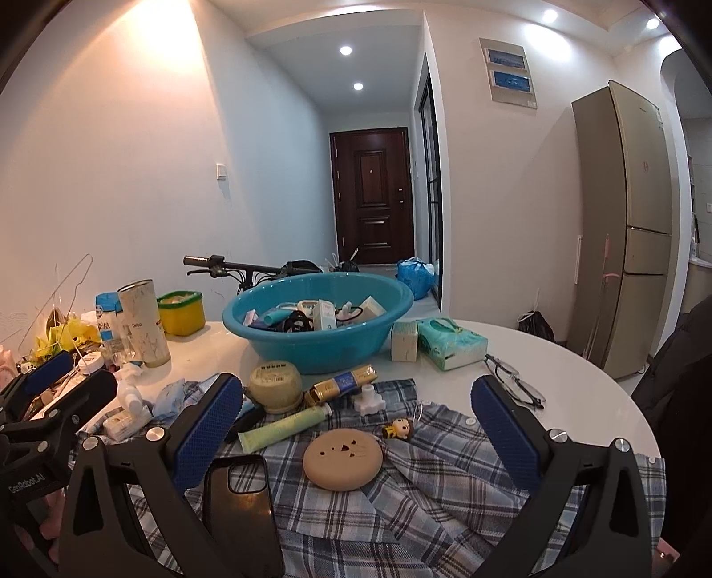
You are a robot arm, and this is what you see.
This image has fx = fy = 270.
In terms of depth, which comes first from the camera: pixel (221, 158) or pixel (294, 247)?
pixel (221, 158)

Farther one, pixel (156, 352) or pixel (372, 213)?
pixel (372, 213)

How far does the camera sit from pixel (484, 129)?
around 123 centimeters

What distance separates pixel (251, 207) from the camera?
around 168 centimeters

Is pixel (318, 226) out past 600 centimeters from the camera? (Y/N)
N

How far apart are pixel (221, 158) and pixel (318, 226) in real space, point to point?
around 199 centimeters

